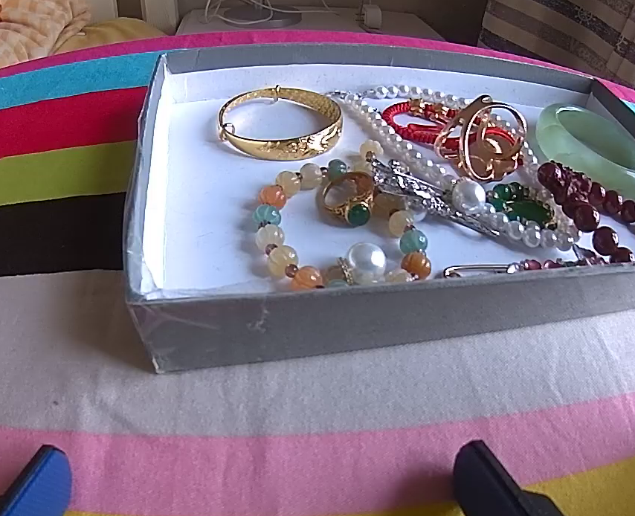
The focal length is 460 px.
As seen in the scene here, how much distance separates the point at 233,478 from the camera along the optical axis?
105mm

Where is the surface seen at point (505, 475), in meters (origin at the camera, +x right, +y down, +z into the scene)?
(0.043, 0.045, 0.086)

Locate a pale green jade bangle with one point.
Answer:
[594,149]

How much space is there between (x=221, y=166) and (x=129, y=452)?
0.414ft

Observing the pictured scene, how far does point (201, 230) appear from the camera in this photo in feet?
0.54

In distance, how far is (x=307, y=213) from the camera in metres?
0.17

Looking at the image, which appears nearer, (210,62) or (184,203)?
(184,203)

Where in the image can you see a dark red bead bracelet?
(605,215)

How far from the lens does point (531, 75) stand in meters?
0.27

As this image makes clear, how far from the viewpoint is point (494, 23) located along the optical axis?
2.282ft

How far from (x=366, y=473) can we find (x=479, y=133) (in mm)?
171

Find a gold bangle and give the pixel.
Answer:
(279,121)

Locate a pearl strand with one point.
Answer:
[383, 126]

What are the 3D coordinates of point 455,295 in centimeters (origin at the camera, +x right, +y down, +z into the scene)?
(3.9, 1.0, 12.4)

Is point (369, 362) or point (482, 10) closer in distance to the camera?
point (369, 362)

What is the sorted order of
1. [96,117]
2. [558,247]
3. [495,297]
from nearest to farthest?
[495,297]
[558,247]
[96,117]

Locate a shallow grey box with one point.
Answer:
(413,320)

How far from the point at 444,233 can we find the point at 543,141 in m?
0.10

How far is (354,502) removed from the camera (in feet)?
0.34

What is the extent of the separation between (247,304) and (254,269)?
0.04 metres

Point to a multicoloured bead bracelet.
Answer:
[323,233]

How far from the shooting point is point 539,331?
148 mm

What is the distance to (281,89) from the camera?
0.23 meters
